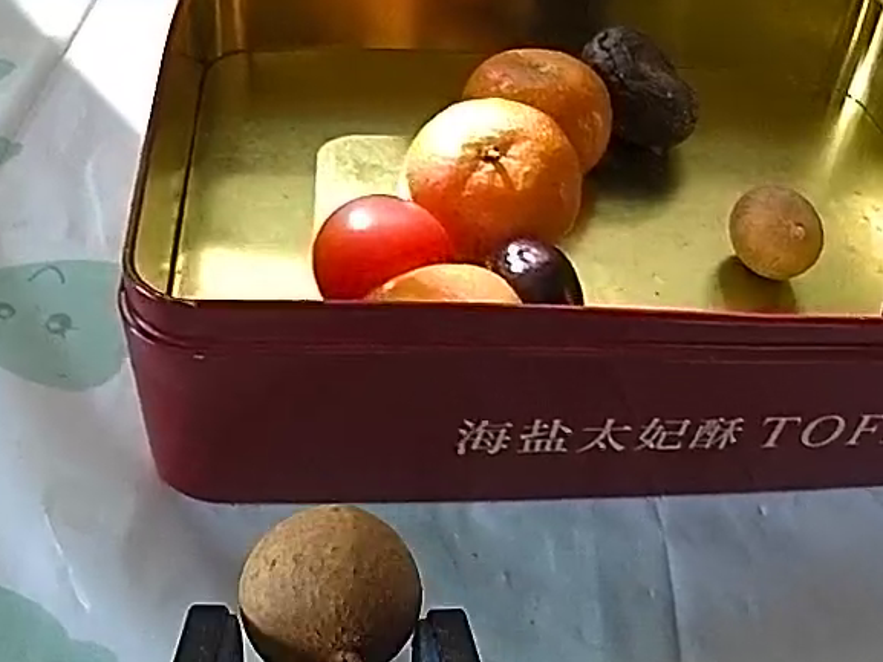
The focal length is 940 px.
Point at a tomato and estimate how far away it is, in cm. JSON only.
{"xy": [380, 246], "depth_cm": 19.7}
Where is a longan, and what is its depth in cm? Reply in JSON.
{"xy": [778, 231], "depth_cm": 21.5}
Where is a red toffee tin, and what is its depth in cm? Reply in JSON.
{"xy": [625, 427], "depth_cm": 16.8}
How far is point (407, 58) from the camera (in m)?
0.30
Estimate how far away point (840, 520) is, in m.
0.18
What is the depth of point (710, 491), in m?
0.18
